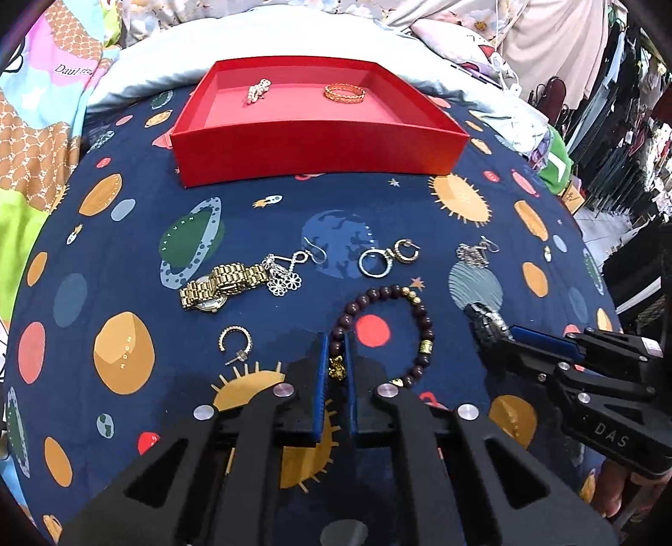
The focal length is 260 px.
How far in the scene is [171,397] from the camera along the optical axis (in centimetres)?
10.2

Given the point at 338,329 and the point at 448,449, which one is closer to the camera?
the point at 448,449

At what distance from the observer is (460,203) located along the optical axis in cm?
21.2

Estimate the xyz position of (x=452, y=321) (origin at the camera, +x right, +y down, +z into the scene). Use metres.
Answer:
(0.073, 0.031, 0.151)

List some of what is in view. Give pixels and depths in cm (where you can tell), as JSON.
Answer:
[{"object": "dark beaded bracelet", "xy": [420, 312]}, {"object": "red tray", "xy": [318, 149], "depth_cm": 17.5}, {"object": "gold watch", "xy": [220, 280], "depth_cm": 12.5}, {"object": "pale pillow", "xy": [292, 34]}, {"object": "gold bangle", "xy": [344, 93]}]

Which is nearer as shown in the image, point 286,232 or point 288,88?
point 286,232

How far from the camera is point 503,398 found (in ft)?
0.42

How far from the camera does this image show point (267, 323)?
0.13 meters

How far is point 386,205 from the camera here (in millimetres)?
192

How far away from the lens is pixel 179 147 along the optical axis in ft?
0.45

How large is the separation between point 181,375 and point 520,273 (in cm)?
25.4

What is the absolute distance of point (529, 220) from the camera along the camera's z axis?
23.0cm

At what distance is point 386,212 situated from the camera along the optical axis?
0.19m

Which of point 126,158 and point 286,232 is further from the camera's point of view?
point 126,158

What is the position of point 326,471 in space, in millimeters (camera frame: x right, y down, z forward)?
(-4, 95, 98)

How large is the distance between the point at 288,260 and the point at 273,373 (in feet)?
0.22

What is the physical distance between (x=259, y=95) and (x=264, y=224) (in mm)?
227

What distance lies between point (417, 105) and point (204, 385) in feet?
1.06
